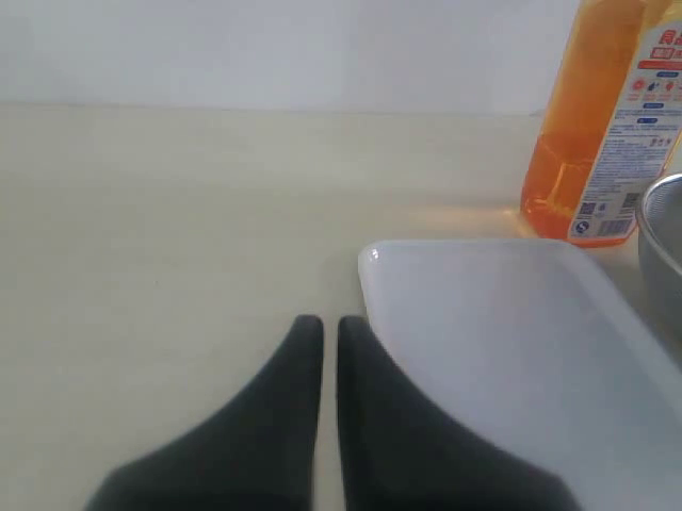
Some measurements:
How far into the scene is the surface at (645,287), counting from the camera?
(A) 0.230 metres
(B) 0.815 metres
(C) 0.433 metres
C
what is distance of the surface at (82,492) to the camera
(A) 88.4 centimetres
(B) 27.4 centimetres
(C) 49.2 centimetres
B
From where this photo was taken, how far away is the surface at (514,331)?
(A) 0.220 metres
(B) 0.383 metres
B
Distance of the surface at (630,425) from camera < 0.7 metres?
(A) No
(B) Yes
B
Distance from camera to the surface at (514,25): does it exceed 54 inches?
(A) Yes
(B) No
B
